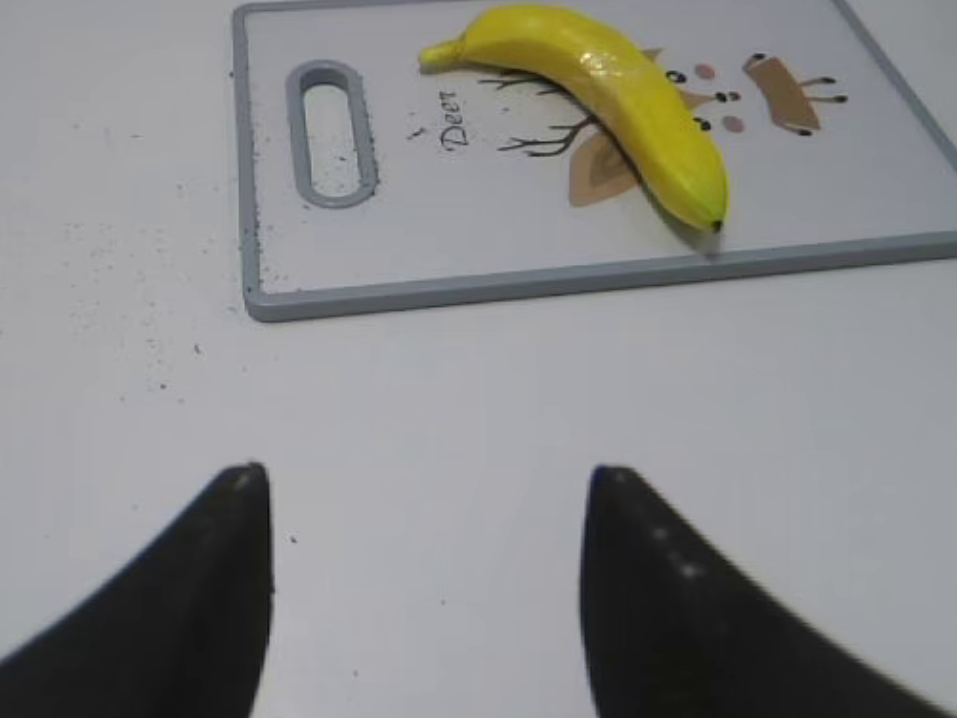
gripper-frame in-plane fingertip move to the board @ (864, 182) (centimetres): 21.9 right, 4.1 down
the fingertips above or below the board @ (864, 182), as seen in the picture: below
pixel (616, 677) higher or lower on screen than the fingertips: lower
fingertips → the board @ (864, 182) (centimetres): 41.6
